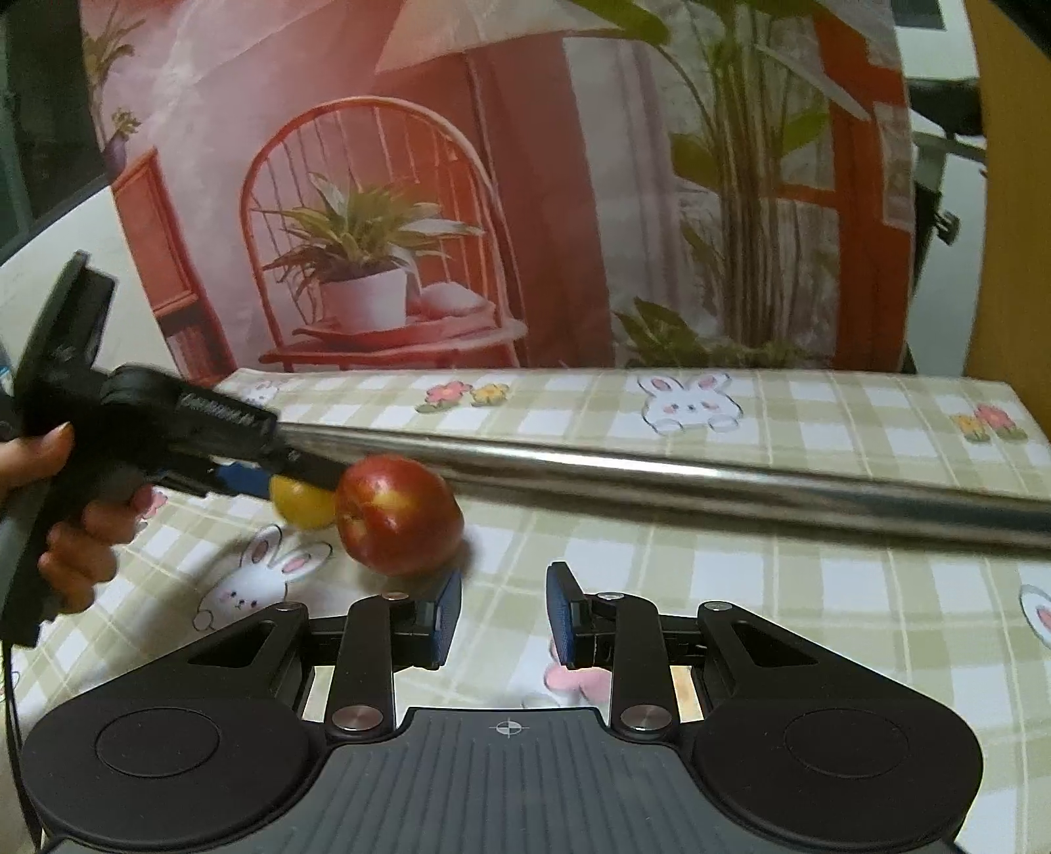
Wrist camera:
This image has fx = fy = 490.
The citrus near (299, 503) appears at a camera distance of 27.9 centimetres.
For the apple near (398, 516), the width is 6.5 centimetres.
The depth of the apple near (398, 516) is 23.2 centimetres.
